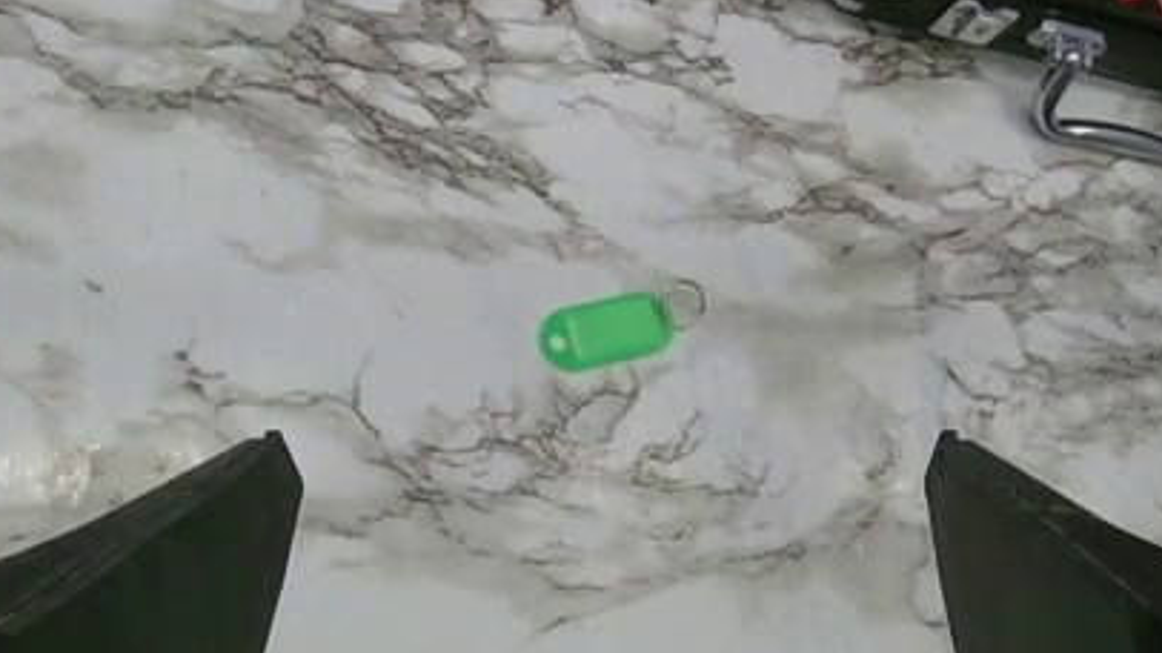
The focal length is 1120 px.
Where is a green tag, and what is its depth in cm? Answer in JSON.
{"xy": [628, 327], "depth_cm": 39.3}
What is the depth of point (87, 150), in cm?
34.6
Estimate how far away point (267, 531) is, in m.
0.140
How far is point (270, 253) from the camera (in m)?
0.358
